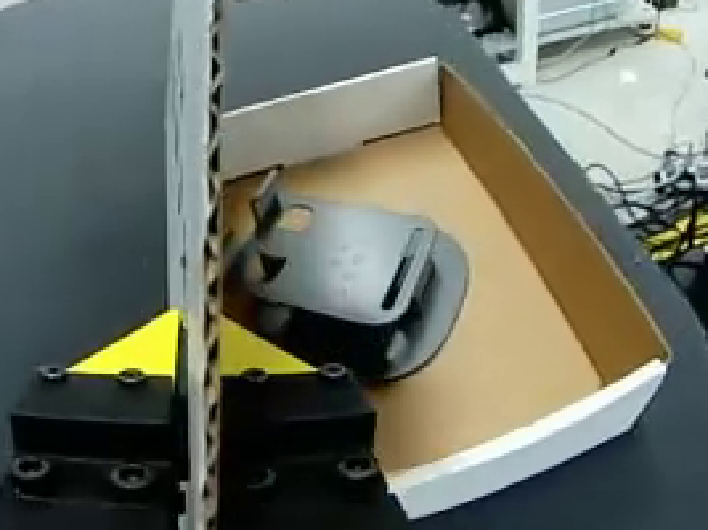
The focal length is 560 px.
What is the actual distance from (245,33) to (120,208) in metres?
0.202

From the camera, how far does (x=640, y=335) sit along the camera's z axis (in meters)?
0.174

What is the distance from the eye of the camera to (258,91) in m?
0.343

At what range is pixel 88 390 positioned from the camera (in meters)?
0.079

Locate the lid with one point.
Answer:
(197, 186)

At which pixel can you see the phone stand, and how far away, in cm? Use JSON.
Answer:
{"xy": [348, 279], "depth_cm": 21.9}

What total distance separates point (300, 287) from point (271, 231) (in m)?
0.033

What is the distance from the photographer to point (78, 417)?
0.236 feet

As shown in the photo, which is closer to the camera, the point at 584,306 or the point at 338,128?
the point at 584,306

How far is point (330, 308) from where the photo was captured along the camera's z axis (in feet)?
0.691

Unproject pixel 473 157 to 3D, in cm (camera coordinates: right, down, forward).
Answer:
(6.0, -4.9, 26.9)

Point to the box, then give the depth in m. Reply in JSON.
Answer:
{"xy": [529, 438], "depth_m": 0.147}

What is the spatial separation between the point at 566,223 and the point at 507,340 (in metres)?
0.048

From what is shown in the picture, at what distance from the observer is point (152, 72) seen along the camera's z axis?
37.9 cm

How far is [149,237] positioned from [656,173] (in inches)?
54.36

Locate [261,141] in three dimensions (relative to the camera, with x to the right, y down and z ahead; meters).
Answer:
(-0.047, -0.063, 0.280)

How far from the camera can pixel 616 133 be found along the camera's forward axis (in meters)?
1.441

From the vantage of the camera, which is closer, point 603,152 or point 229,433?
point 229,433

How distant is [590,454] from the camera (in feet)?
0.565

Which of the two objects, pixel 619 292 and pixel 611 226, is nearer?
pixel 619 292
